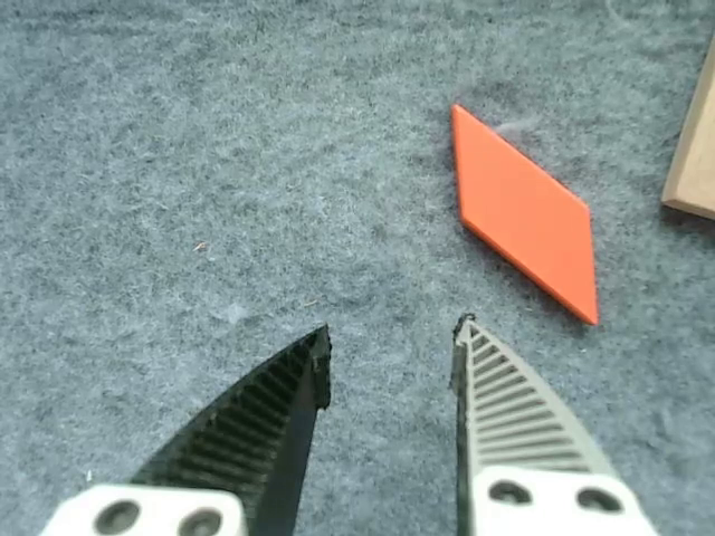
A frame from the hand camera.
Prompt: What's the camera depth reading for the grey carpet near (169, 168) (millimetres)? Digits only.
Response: 167

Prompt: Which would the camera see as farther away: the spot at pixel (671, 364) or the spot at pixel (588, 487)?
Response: spot at pixel (671, 364)

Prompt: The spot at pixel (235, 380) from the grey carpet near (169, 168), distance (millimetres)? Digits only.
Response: 73

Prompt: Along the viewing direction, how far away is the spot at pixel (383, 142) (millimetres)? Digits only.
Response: 158

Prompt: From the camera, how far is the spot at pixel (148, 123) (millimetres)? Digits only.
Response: 169

